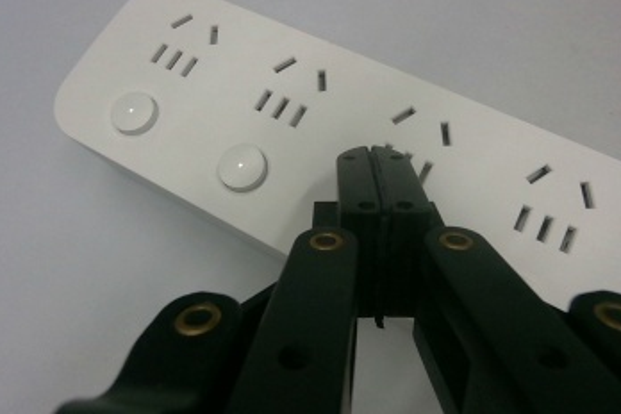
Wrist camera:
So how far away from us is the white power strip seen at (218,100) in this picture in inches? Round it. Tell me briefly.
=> Close to 5 in.
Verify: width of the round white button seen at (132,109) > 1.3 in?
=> No.
